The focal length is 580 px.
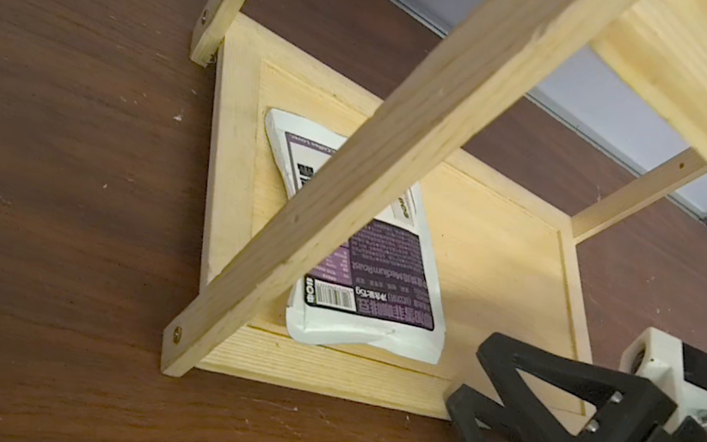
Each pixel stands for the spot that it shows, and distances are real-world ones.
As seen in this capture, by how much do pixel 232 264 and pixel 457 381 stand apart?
16.1cm

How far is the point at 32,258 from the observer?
0.806ft

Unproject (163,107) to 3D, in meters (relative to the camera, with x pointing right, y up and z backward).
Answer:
(-0.091, 0.048, -0.314)

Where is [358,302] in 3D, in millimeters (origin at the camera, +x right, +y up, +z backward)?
(3, -38, -279)

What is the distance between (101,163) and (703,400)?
309mm

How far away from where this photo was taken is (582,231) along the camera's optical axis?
0.449 m

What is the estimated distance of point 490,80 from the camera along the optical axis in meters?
0.119

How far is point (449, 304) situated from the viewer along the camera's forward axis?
0.342 m

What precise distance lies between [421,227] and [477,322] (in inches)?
2.66

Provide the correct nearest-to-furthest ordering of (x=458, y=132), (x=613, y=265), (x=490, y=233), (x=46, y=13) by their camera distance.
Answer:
(x=458, y=132)
(x=46, y=13)
(x=490, y=233)
(x=613, y=265)

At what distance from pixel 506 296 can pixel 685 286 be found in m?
0.364

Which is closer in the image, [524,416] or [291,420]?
[524,416]

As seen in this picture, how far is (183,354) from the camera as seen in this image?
237mm

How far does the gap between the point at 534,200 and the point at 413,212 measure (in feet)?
0.474

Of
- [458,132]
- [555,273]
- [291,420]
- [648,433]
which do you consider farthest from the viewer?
[555,273]

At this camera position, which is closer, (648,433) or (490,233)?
(648,433)

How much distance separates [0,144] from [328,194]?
16.5 centimetres

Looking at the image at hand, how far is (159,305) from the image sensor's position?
0.265 meters

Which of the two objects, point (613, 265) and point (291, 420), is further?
point (613, 265)

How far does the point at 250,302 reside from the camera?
202 millimetres

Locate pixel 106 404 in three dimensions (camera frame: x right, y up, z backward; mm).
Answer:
(-98, -70, -234)

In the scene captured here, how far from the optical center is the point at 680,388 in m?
0.273

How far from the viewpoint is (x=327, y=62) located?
0.400 meters
